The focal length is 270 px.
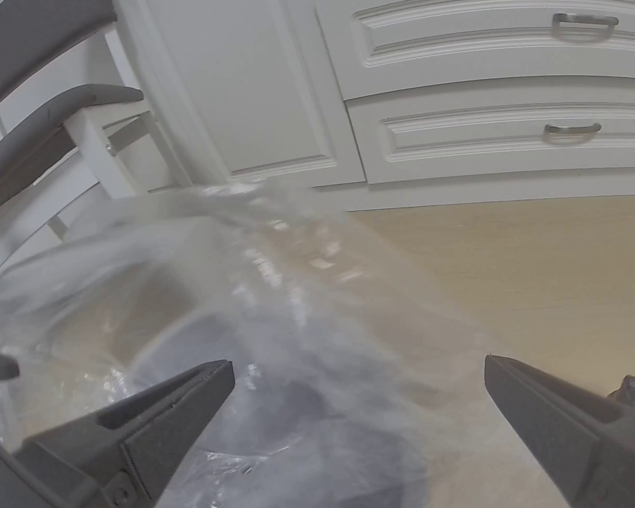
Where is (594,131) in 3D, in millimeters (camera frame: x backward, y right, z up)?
(-288, 467, 201)

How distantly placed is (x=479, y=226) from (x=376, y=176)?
0.23 meters

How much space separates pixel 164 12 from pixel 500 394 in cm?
69.5

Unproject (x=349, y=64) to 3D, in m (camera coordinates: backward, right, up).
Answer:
(-0.367, 0.045, 0.299)

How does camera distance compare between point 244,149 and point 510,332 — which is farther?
point 244,149

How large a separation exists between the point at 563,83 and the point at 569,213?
0.26 m

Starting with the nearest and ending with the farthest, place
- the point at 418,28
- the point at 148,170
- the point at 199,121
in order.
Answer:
the point at 418,28 → the point at 199,121 → the point at 148,170

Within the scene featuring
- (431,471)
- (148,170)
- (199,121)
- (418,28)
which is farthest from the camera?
(148,170)

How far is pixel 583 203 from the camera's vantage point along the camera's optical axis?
0.39 m

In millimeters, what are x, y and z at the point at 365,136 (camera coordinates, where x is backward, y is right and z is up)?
(-465, 86, 217)

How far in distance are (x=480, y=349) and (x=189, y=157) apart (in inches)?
29.17

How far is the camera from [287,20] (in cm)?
34.6

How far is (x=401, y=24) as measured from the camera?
0.29 meters

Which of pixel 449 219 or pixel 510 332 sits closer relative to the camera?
pixel 510 332

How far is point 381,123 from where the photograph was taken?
43.8 cm

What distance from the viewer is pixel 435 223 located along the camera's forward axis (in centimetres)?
51.3

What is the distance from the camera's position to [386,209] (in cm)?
59.6

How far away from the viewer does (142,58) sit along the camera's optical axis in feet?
1.50

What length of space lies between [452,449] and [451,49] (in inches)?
20.97

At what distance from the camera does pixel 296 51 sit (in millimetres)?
383

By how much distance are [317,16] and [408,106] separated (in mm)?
210

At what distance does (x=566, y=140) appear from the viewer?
32.8 cm

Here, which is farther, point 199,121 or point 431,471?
point 199,121
